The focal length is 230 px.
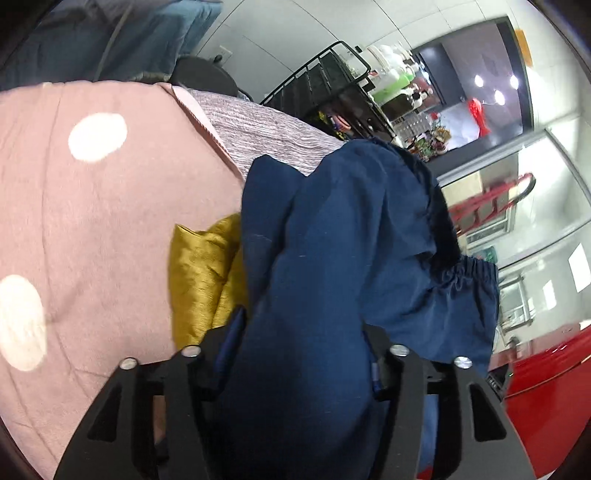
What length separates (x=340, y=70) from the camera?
1.849 ft

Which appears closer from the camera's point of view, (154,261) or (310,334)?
(310,334)

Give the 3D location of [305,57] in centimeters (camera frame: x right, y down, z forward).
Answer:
(4.9, -92.7, 81.1)

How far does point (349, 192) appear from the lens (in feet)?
0.40

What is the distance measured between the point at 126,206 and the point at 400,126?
0.85 m

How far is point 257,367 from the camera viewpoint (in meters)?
0.07

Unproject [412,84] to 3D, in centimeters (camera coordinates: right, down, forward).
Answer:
(44.4, -62.0, 60.4)

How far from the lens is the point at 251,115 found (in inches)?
11.34

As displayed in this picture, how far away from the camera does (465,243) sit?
2.25 m

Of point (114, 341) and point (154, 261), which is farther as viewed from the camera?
point (154, 261)

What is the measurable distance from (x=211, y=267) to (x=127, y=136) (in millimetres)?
163

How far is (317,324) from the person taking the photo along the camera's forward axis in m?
0.07

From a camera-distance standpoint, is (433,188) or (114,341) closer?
(114,341)

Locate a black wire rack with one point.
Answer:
(332, 89)

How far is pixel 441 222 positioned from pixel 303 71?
101.1 cm

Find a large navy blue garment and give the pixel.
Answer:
(332, 259)

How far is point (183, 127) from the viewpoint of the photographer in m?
0.20

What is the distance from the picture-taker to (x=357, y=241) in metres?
0.11

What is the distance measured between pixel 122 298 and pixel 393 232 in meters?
0.19

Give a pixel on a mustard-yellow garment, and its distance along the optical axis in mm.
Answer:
(200, 281), 142 mm
